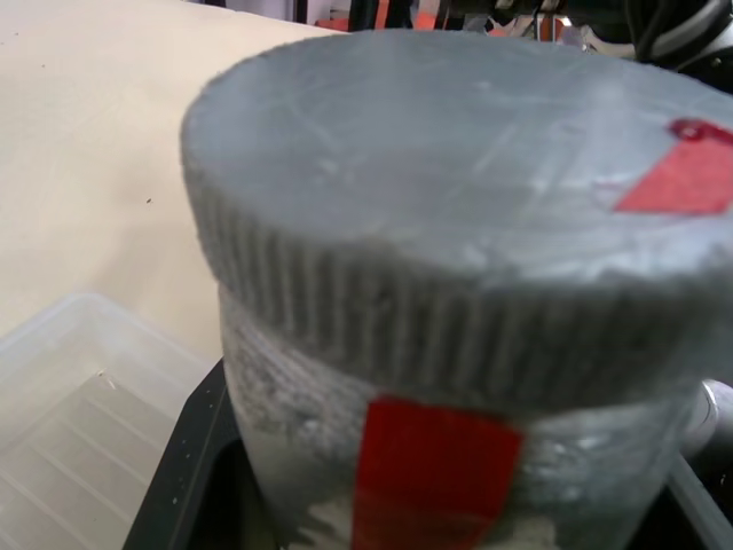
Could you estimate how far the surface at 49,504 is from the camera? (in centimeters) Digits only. 18.0
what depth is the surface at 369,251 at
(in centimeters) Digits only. 4.4
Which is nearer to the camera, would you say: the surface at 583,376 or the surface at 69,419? surface at 583,376
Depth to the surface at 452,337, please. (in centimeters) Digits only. 4.5
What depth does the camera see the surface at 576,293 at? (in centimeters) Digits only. 4.2
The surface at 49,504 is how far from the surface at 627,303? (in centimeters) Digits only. 22.5
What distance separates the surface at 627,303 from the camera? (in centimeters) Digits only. 4.2
